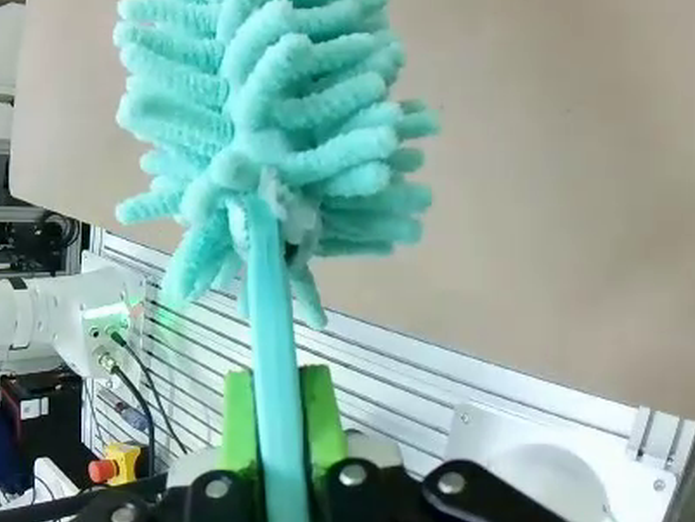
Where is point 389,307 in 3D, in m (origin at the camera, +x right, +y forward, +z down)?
(0.038, 0.564, 0.042)

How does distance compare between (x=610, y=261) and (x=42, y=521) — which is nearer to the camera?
(x=610, y=261)

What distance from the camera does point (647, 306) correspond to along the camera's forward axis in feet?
1.29

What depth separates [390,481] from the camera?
10.6 cm

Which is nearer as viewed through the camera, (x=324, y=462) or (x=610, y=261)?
(x=324, y=462)

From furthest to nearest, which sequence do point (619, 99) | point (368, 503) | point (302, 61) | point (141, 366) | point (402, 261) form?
point (141, 366) > point (402, 261) > point (619, 99) > point (302, 61) > point (368, 503)

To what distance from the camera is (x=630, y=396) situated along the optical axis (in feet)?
1.33

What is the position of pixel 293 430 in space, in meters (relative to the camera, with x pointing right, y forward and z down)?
(-0.010, 0.119, 0.033)

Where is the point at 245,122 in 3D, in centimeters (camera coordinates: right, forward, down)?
(-2.3, 14.3, -3.2)

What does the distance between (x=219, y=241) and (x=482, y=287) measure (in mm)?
367

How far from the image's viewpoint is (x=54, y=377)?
1945mm

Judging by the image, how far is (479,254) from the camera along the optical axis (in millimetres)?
492

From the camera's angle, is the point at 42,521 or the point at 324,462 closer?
the point at 324,462

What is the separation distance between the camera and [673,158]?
0.37 metres

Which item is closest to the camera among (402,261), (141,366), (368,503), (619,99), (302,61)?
(368,503)

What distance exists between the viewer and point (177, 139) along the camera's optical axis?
14.9 cm

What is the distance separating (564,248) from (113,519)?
0.40 metres

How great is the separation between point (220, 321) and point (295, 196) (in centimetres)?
67.9

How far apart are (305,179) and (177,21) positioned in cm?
5.4

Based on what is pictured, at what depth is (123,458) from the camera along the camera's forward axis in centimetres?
91.5

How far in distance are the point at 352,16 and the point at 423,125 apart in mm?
34

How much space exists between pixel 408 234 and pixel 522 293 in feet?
1.07

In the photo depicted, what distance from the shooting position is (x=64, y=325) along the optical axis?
0.89 metres
